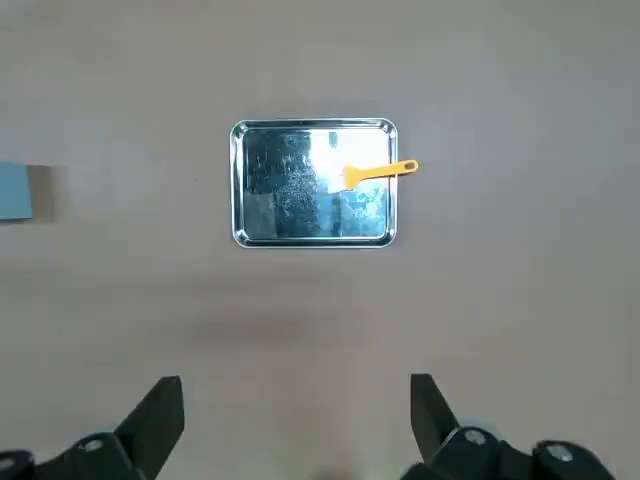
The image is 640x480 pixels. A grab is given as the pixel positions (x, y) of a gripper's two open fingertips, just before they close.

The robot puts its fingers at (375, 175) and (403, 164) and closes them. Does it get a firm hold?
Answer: No

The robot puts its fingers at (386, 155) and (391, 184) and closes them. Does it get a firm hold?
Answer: Yes

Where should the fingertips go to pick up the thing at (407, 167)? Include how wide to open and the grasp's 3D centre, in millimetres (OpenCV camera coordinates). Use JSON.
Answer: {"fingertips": [[389, 157], [392, 181]], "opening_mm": 40, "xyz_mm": [113, -116, 626]}

